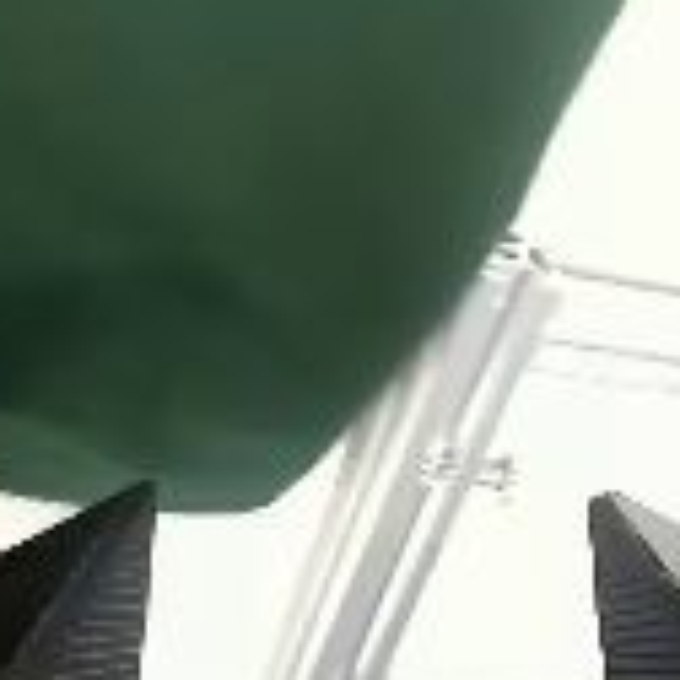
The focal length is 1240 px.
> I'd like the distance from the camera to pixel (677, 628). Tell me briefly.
The distance from the camera to pixel (677, 628) is 5.4 inches.
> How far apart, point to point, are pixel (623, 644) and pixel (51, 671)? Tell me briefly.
The distance of pixel (623, 644) from pixel (51, 671) is about 2.8 inches.
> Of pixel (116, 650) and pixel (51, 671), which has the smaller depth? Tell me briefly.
Of pixel (116, 650) and pixel (51, 671), the camera is closer to pixel (51, 671).
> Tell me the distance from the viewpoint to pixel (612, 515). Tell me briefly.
The depth of pixel (612, 515) is 6.3 inches.
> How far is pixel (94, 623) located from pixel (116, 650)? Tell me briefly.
The 3D distance between pixel (94, 623) and pixel (116, 650) comes to 0.5 inches.
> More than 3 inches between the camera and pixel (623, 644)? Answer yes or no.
yes
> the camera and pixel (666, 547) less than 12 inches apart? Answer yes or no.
yes
